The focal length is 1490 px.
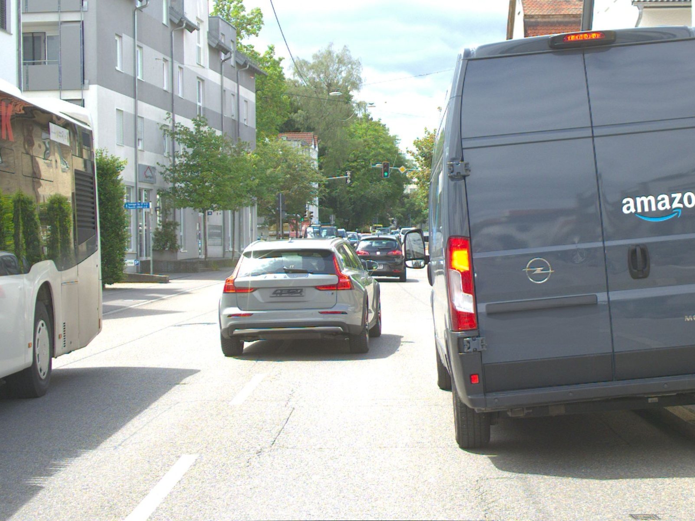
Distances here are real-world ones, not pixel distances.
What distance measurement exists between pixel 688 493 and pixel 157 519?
307cm

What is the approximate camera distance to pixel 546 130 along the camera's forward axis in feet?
30.9

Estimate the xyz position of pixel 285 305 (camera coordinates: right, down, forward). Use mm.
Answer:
(-744, 531, 17820)

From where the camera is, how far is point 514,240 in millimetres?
9415

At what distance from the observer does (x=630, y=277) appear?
937cm

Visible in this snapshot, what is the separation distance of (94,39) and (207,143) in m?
9.35

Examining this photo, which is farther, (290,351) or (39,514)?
(290,351)

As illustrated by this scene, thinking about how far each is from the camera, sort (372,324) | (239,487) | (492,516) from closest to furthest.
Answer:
(492,516)
(239,487)
(372,324)

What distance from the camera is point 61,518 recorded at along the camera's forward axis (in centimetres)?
797

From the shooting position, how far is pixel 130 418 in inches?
487

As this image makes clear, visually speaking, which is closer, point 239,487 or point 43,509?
point 43,509

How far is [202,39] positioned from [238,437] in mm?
60307

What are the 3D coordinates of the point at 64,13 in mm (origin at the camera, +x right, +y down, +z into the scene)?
(-10475, -9068, 55098)

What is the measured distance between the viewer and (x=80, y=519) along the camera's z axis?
25.8 feet

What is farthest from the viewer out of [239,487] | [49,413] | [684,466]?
[49,413]

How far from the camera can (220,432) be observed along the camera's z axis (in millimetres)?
11499

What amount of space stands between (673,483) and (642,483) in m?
0.19

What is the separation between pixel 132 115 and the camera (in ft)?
190

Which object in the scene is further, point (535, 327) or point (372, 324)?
point (372, 324)

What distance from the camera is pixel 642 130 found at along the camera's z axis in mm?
9411

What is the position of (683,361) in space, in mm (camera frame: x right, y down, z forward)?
(2119, 634, 9366)

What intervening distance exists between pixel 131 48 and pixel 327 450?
163 ft

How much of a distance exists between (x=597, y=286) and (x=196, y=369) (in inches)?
336
